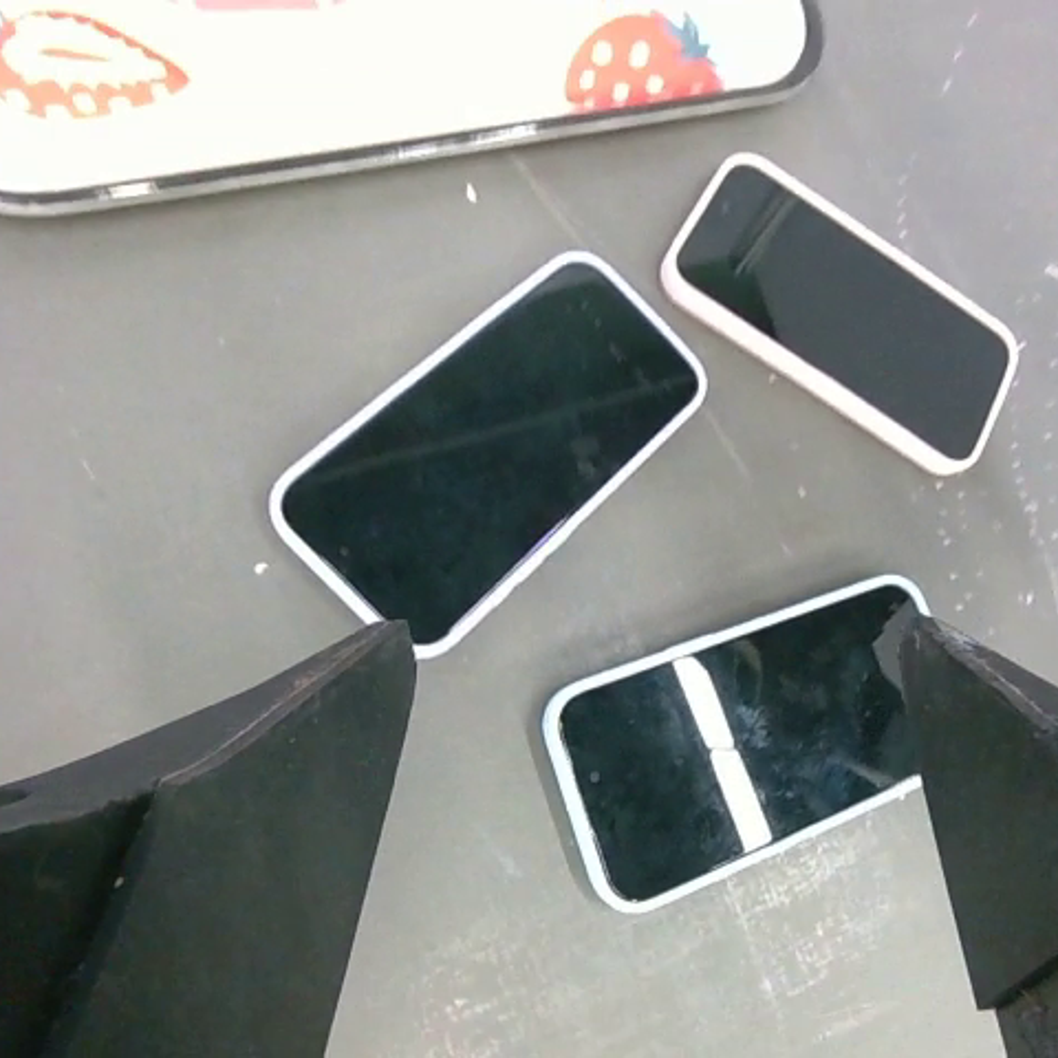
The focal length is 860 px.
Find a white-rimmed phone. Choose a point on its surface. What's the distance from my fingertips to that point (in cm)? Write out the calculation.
Where the fingertips would meet: at (653, 641), depth: about 14.9 cm
White-rimmed phone: at (728, 748), depth: about 29.3 cm
Forward = object depth - fingertip depth = 29.3 - 14.9 = 14.4 cm
Right of the fingertips: about 2.6 cm
Down from the fingertips: about 5.5 cm
Distance = sqrt(forward^2 + right^2 + down^2) = sqrt(14.4^2 + 2.6^2 + 5.5^2) = 15.6 cm
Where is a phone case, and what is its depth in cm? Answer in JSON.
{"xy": [713, 314], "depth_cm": 33.5}
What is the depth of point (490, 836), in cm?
27.3
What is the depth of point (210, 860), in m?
0.084
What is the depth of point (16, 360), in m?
0.266
